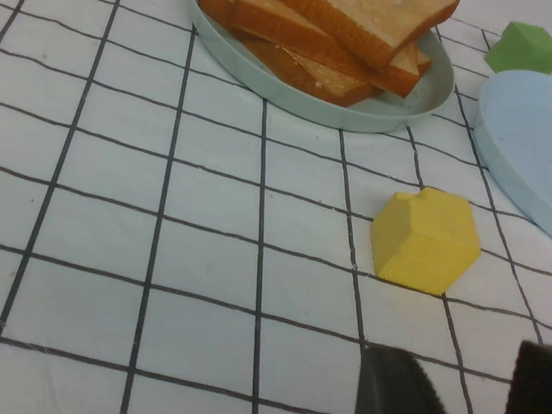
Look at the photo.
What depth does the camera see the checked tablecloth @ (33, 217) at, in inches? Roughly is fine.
Approximately 10 in
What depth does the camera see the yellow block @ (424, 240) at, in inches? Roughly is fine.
Approximately 11 in
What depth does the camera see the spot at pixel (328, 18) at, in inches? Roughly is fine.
Approximately 14 in
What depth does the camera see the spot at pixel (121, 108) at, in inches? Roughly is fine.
Approximately 12 in
